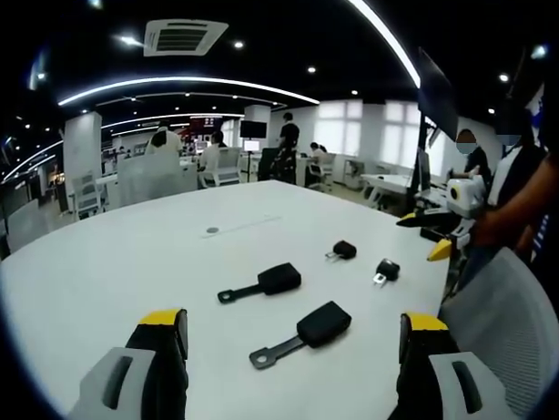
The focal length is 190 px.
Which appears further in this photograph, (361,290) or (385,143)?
(385,143)

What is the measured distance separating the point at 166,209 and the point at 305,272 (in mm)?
692

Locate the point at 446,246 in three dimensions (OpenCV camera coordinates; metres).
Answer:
(0.256, 0.051, 0.211)

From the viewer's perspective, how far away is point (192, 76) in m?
3.174

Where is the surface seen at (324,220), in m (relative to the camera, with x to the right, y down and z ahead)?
(0.163, 0.039, 0.684)

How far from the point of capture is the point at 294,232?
58.6 cm

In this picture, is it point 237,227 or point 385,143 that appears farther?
point 385,143

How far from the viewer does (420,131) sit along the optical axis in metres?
0.819

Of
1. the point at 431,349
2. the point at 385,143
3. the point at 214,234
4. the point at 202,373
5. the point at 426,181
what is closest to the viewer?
the point at 431,349

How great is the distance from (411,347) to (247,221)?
0.622 m

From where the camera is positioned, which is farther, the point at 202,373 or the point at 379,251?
the point at 379,251

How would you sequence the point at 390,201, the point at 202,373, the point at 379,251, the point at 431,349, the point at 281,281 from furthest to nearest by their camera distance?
the point at 390,201 > the point at 379,251 > the point at 281,281 > the point at 202,373 > the point at 431,349

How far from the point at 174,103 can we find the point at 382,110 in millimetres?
5787

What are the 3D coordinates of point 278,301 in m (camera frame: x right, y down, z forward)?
(-0.004, 0.161, 0.316)

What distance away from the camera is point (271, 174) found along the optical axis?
9.816ft

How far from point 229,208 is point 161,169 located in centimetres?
68.8

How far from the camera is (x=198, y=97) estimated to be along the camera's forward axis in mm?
4680

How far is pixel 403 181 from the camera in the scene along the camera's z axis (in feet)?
6.813

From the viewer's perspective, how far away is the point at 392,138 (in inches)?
138.82

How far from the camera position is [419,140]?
0.845m

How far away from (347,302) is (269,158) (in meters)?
2.834

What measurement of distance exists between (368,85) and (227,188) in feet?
12.975

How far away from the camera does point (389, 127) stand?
3519 mm
